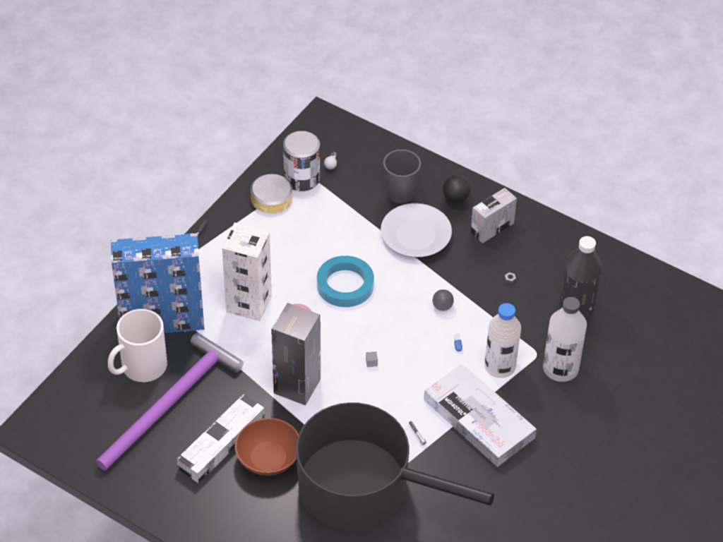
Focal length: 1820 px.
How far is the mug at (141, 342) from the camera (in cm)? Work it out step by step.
True span ≈ 13.4 cm
Edges: (132, 380), (150, 311)
Span in the image = √((150 − 132)² + (380 − 311)²) = 71 px
Distance from the camera = focal length × true span / span in the image = 1820 × 13.4 / 71 = 343.5 cm
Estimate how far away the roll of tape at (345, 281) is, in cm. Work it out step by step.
True span ≈ 11.2 cm
Edges: (316, 281), (373, 281)
Span in the image = 373 − 316 = 57 px
Distance from the camera = focal length × true span / span in the image = 1820 × 11.2 / 57 = 357.6 cm
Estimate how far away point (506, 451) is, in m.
3.31
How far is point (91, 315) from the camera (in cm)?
435.7
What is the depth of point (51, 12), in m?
5.04
